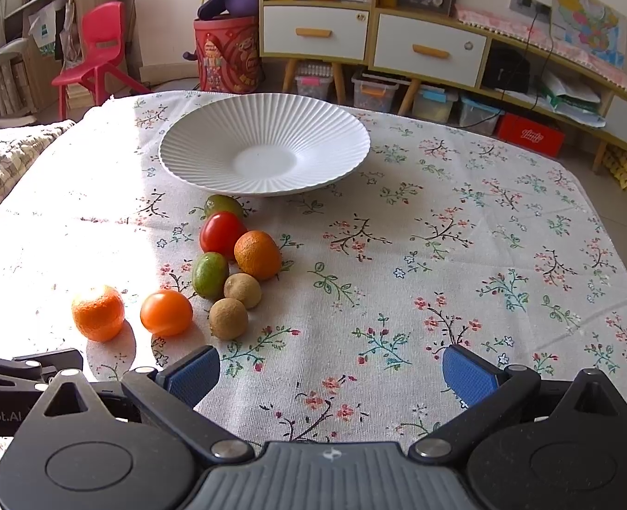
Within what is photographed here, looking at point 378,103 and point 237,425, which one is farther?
point 378,103

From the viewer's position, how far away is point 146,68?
1.45 meters

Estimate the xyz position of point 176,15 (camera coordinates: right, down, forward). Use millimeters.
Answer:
(-657, -1133, 1243)

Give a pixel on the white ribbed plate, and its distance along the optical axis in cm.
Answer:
[264,143], 37.8 cm

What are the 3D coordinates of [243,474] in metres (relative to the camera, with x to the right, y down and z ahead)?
(-0.012, 0.036, 0.048)

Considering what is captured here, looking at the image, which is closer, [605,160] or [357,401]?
[357,401]

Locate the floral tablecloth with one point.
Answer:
(427, 277)

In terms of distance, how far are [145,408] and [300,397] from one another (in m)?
0.14

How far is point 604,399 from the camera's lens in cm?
5.8

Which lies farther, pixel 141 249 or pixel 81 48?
pixel 81 48

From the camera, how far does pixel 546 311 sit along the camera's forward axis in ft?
0.80

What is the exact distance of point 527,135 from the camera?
1.09 meters

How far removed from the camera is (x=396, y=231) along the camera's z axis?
29.9 centimetres

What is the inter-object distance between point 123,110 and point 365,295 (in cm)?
46.6

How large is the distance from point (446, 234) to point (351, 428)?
0.20 meters

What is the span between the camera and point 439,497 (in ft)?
0.14

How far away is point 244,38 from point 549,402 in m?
1.37

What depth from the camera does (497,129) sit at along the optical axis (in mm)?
1134

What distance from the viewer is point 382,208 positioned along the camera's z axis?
0.32 metres
